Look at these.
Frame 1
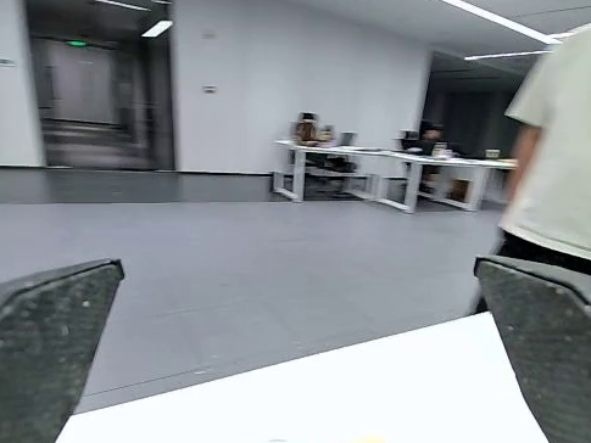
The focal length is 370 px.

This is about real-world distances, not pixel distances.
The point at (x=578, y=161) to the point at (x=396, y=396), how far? About 88.1 cm.
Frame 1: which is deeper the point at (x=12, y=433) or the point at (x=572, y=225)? The point at (x=572, y=225).
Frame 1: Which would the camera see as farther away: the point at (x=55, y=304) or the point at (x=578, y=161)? The point at (x=578, y=161).
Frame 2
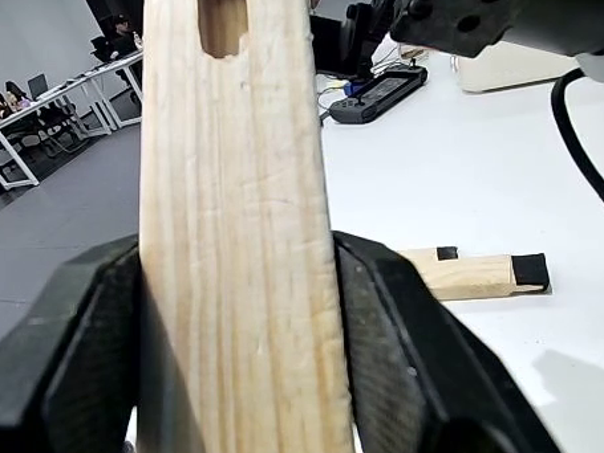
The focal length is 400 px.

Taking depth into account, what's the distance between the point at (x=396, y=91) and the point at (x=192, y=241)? About 91.4 cm.
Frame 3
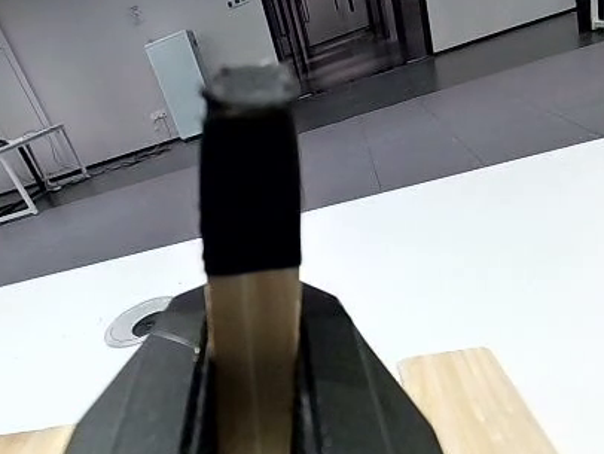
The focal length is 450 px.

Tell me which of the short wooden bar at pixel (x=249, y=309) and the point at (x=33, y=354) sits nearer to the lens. The short wooden bar at pixel (x=249, y=309).
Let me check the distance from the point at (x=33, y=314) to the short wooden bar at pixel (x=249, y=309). About 39.7 cm.
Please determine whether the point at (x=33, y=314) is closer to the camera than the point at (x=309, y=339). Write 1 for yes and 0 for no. 0
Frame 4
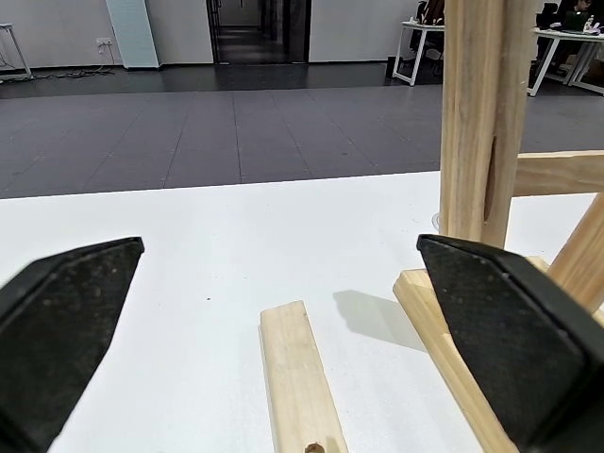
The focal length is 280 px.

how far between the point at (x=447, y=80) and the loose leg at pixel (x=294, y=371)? About 20.1 cm.
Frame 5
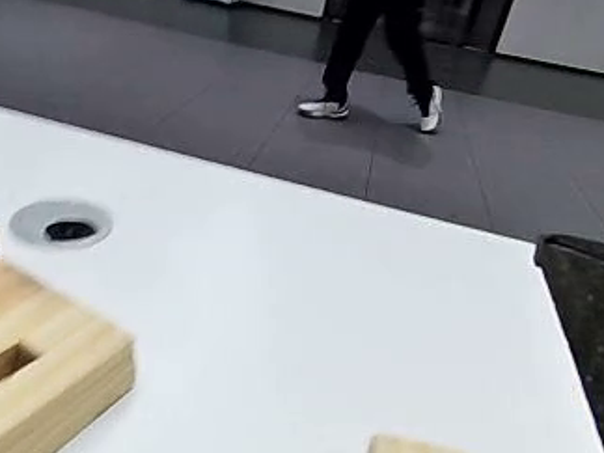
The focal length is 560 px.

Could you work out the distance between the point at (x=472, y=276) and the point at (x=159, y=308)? About 20.4 cm.
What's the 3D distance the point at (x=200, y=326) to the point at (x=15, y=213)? About 14.6 cm.
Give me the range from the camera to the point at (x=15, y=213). About 33.3 cm.
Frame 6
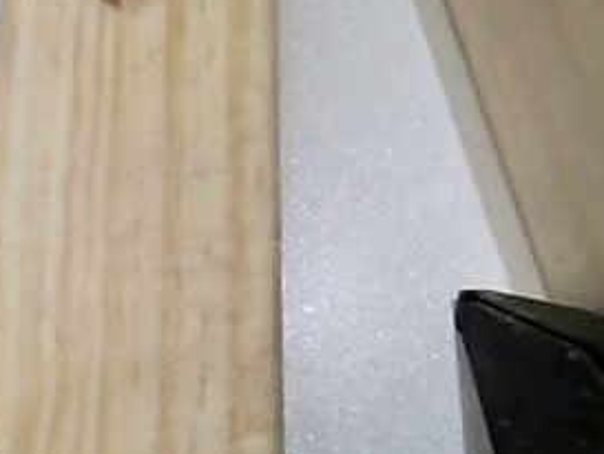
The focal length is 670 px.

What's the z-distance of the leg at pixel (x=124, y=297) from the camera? About 7.8 cm.
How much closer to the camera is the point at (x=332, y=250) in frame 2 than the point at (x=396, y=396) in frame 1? 38.8 cm.
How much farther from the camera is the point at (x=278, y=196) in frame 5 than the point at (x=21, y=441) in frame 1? 35.9 cm.
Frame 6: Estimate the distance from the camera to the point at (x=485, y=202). About 11.4 cm.
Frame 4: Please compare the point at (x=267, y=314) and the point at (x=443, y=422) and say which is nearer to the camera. The point at (x=443, y=422).
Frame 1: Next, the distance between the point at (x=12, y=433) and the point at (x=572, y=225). About 122.0 cm.
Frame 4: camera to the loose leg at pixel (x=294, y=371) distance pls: About 20.4 cm.
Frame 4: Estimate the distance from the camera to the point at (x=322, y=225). About 37.1 cm.
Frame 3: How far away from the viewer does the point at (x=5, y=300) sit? About 42.8 cm.
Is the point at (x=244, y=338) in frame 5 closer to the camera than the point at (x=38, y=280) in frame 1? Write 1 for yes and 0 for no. 0
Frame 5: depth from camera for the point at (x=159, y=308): About 28.5 cm.
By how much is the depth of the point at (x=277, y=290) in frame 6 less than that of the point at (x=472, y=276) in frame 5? 29.7 cm.
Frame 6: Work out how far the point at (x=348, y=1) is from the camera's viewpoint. About 12.7 cm.
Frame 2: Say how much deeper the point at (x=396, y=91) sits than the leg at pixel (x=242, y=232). About 83.3 cm.
